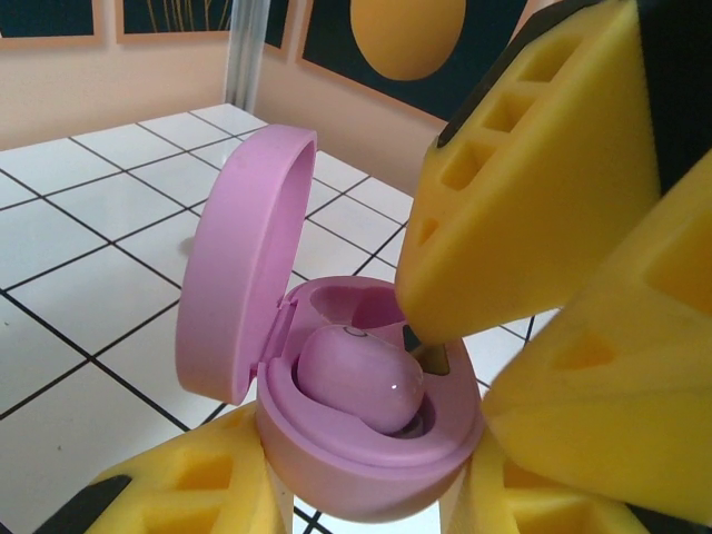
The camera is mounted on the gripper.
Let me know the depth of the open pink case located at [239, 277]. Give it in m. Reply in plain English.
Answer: Somewhere near 0.062 m.
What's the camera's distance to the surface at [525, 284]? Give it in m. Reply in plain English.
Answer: 0.080 m or so.
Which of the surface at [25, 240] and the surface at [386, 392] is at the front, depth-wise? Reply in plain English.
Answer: The nearer one is the surface at [386, 392].
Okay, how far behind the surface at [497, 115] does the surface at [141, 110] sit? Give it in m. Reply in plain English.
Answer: The gap is 0.564 m.
